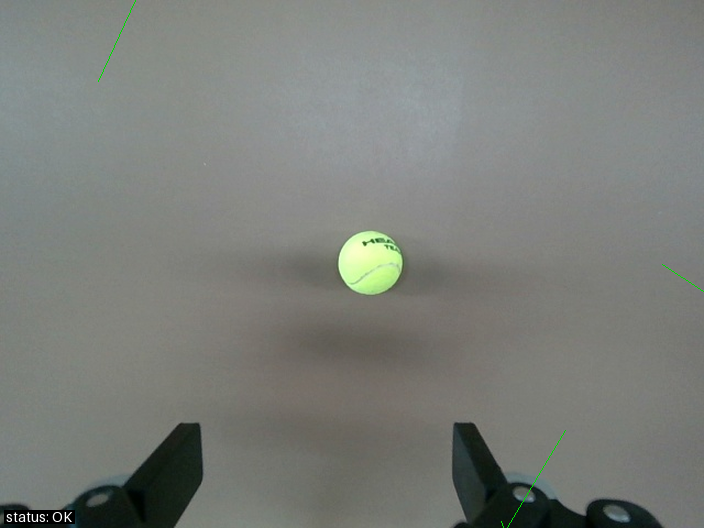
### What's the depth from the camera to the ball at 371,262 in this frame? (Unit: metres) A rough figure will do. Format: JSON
{"value_m": 0.42}

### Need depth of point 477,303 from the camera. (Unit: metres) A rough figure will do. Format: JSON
{"value_m": 0.48}

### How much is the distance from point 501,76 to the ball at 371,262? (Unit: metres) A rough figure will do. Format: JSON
{"value_m": 0.23}

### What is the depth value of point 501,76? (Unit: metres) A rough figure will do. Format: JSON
{"value_m": 0.43}

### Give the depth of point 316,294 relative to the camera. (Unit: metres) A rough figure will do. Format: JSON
{"value_m": 0.49}

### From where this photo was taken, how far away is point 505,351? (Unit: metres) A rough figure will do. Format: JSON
{"value_m": 0.49}

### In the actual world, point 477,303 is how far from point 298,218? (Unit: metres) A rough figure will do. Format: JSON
{"value_m": 0.22}

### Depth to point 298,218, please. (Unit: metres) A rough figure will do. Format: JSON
{"value_m": 0.47}

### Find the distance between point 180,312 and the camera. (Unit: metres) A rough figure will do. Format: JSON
{"value_m": 0.50}

